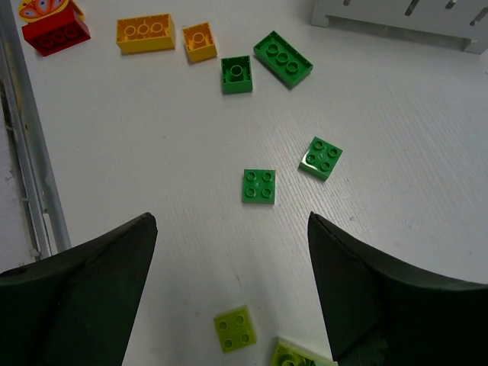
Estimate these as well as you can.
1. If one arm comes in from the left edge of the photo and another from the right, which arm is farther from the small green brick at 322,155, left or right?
Left
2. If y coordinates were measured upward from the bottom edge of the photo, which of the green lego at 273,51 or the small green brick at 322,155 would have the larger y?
The green lego
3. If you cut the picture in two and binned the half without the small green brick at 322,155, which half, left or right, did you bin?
Left
